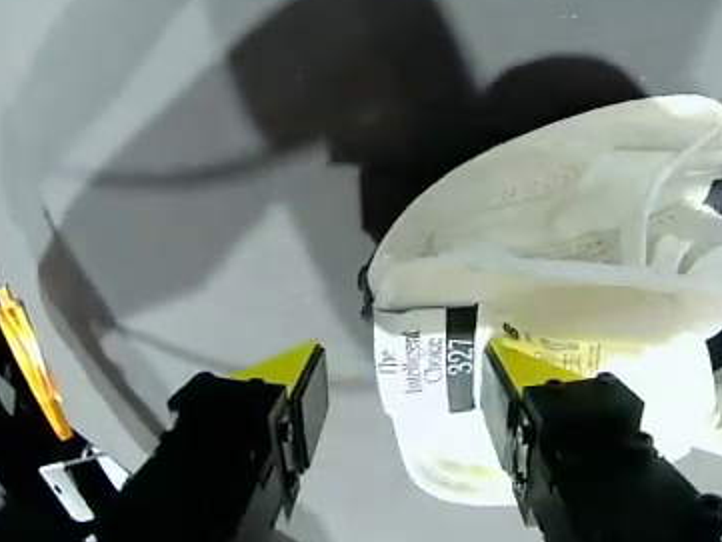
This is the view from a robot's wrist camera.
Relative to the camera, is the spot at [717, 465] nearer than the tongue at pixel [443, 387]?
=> no
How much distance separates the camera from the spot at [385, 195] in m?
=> 0.177 metres
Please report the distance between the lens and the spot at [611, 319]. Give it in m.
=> 0.105 metres
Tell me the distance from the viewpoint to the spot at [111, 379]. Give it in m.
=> 0.365 metres
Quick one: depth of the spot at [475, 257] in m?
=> 0.114 metres
